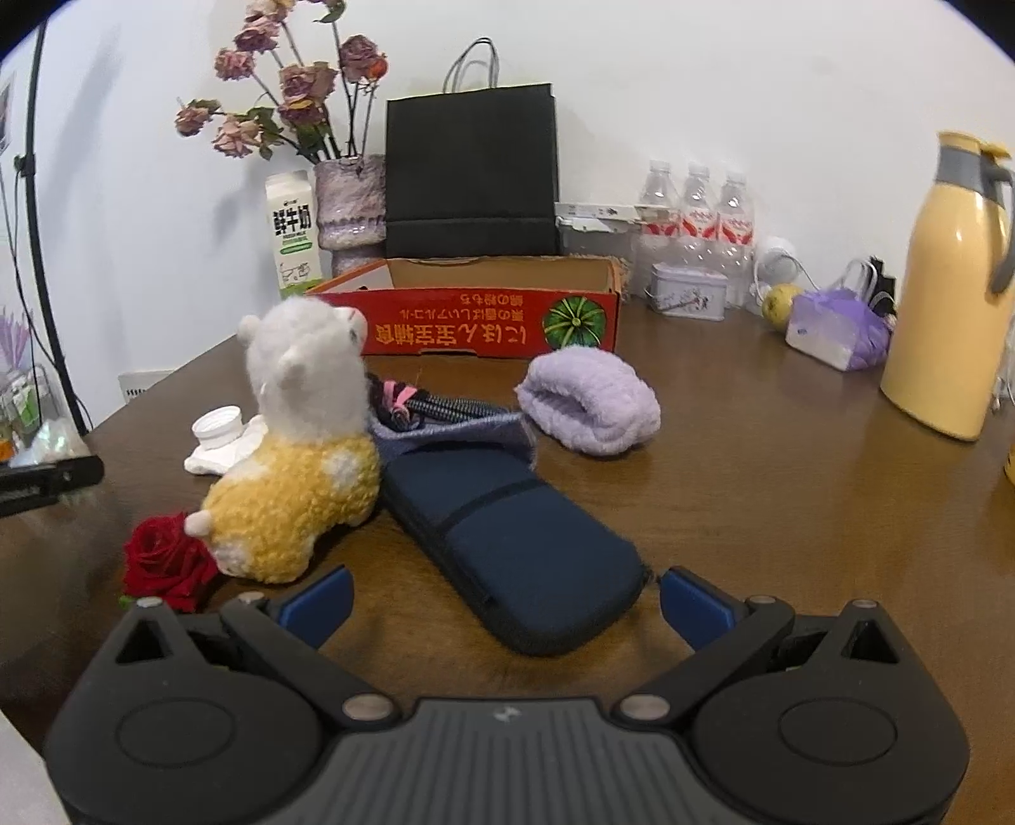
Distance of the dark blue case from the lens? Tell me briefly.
Roughly 0.175 metres.
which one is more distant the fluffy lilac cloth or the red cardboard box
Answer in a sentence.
The red cardboard box is more distant.
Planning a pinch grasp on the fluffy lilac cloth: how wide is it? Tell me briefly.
About 0.090 metres across.
